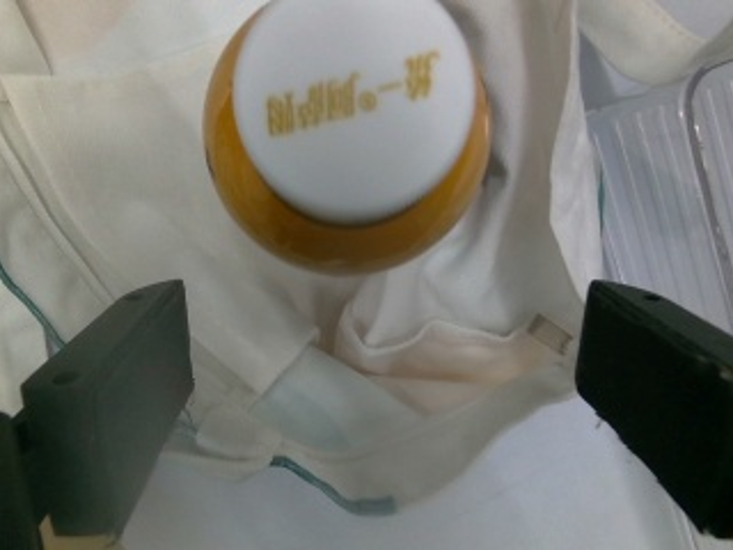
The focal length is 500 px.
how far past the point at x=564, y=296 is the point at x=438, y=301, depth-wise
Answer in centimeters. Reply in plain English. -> The depth gap between the point at x=564, y=296 and the farther point at x=438, y=301 is 2.7 cm.
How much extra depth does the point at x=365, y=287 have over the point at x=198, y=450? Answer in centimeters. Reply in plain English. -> From the viewpoint, the point at x=365, y=287 is farther than the point at x=198, y=450 by approximately 5.4 cm.
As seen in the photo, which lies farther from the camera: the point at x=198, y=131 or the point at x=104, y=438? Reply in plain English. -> Between the point at x=198, y=131 and the point at x=104, y=438, the object deeper in the scene is the point at x=198, y=131.
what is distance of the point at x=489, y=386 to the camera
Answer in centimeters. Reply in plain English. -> The depth of the point at x=489, y=386 is 20.4 cm.
